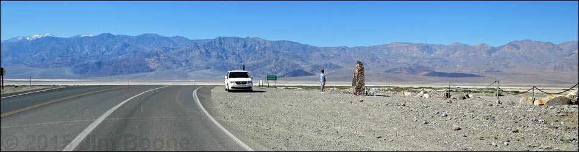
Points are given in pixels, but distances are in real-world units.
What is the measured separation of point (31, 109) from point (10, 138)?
23.4ft

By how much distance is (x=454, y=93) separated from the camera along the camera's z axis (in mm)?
43219

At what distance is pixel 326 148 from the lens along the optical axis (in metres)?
9.38

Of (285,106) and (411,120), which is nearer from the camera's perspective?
(411,120)

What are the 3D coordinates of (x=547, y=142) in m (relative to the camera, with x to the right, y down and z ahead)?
(7.60, 1.96, 12.05)

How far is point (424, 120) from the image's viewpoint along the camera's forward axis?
49.2 feet

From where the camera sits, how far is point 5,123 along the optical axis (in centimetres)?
1107

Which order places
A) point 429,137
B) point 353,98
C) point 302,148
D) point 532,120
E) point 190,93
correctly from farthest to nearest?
point 190,93, point 353,98, point 532,120, point 429,137, point 302,148

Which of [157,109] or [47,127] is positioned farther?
[157,109]

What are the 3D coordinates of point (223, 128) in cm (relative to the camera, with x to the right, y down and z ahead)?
(-186, 150, 1162)

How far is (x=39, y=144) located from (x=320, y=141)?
6.25 meters

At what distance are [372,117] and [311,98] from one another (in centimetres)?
822

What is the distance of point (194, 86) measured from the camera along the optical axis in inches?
1881

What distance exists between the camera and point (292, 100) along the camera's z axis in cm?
2345

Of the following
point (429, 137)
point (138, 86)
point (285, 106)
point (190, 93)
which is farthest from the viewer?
point (138, 86)

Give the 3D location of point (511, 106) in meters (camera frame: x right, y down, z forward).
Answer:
(9.78, 1.36, 18.06)

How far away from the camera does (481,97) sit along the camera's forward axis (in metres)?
34.1

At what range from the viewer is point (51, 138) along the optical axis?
913 cm

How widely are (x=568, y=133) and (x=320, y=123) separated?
8.03m

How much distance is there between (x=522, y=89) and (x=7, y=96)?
68722 mm

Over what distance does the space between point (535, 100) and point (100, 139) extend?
21.3 m

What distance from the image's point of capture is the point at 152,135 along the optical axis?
9992 mm

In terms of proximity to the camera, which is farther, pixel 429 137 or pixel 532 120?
pixel 532 120
